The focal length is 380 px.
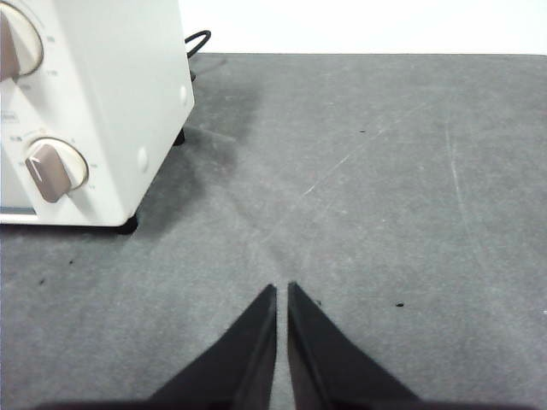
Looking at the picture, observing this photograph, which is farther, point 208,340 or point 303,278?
point 303,278

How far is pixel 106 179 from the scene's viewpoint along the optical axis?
0.247 m

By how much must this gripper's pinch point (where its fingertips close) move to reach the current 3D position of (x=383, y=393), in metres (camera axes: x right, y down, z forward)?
(0.017, 0.003, -0.057)

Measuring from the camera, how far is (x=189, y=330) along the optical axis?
0.236m

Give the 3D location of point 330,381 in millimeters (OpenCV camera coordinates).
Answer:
(9, 32, 70)

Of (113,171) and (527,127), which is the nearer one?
(113,171)

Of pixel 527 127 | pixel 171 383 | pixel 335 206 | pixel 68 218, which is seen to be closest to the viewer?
pixel 171 383

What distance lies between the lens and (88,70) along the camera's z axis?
213mm

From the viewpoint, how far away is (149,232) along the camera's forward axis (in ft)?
1.005

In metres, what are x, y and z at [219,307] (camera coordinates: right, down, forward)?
(-0.039, 0.067, 0.249)

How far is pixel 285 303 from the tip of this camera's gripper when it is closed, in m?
0.132

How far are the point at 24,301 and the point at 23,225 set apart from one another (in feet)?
0.280

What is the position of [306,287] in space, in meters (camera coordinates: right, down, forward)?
(0.018, 0.057, 0.262)

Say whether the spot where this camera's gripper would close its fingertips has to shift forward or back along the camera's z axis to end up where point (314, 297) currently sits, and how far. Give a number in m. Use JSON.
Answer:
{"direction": "forward", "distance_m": 0.132}

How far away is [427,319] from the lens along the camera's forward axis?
0.241 m

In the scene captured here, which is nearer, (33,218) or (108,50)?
(108,50)

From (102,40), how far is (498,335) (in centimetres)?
29.3

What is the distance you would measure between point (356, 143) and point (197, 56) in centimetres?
37.8

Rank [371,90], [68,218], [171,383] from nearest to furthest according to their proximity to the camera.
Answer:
[171,383] < [68,218] < [371,90]

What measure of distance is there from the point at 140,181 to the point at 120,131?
46 mm

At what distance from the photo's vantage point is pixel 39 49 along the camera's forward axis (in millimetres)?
196

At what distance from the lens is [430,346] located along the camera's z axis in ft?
0.741

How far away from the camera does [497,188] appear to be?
0.349 m

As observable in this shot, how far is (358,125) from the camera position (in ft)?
1.477

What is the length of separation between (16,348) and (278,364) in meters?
0.155

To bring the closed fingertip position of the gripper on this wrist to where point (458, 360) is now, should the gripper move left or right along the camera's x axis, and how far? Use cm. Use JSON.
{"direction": "right", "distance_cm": 10.0}

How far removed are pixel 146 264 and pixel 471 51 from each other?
0.624 metres
